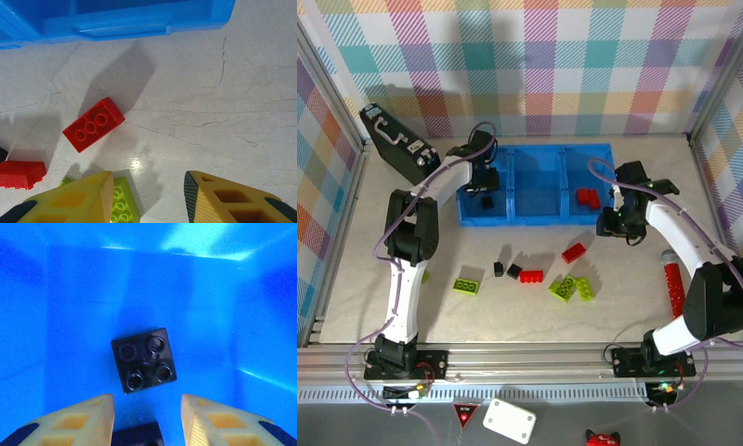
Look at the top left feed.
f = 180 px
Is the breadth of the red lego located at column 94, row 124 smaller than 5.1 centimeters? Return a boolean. true
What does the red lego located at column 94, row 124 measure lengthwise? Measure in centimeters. I'd put the red lego located at column 94, row 124 at 6.7 centimeters.
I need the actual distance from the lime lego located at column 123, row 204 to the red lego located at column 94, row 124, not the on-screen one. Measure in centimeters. approx 10.4 centimeters
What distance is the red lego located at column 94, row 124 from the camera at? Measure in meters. The depth is 0.195 meters.
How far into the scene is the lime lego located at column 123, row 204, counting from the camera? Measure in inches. It's about 8.5 inches away.
